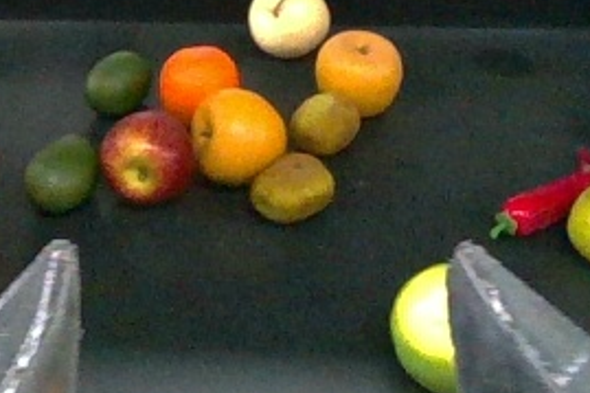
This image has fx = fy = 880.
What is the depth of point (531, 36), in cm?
101.0
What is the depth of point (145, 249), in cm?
71.2
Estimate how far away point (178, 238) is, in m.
0.722
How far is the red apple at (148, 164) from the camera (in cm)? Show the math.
Actual span: about 8.0 cm
Endpoints: (136, 112), (158, 203)
Span in pixels = sqrt((158 - 136)^2 + (203 - 112)^2) = 94 px
Depth = focal length * actual span / span in pixels = 880 * 8.0 / 94 = 74.9 cm
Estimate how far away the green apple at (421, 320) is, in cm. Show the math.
Actual span: about 7.2 cm
Endpoints: (418, 275), (426, 386)
Span in pixels = sqrt((426 - 418)^2 + (386 - 275)^2) = 111 px
Depth = focal length * actual span / span in pixels = 880 * 7.2 / 111 = 57.1 cm
